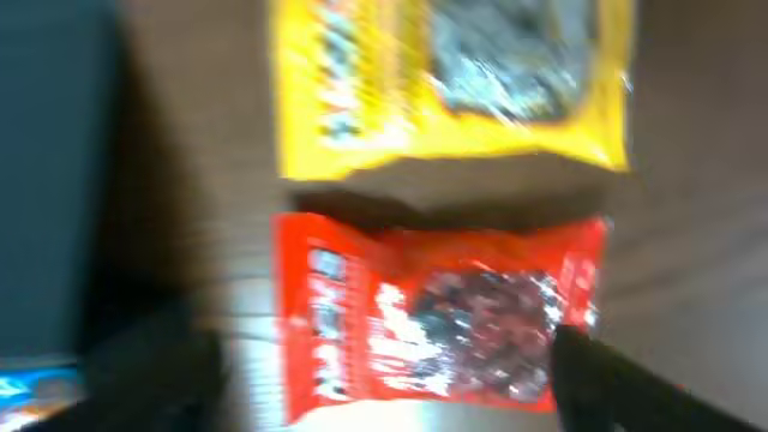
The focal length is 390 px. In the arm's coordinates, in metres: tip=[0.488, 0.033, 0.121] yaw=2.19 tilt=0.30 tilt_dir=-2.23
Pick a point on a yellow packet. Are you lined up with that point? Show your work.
Yellow packet: pixel (420, 78)
Where the gripper would land: (399, 255)
Gap right in the image ~ 0.009 m
Gap up in the image ~ 0.083 m
Image right, in the arm's axes = (cos(yaw), sin(yaw)) = (cos(2.19), sin(2.19)) = (-0.580, 0.814)
Image up, in the arm's axes = (-sin(yaw), cos(yaw)) = (-0.814, -0.580)
Move = gap right * image right + gap up * image up = 0.009 * (-0.580, 0.814) + 0.083 * (-0.814, -0.580) = (-0.073, -0.041) m
Goal = tip + move = (0.488, 0.033) + (-0.073, -0.041) = (0.415, -0.008) m
Distance to move = sqrt((-0.073)**2 + (-0.041)**2) = 0.084 m
Lined up (within 0.02 m)? 0.084 >= 0.02, so no
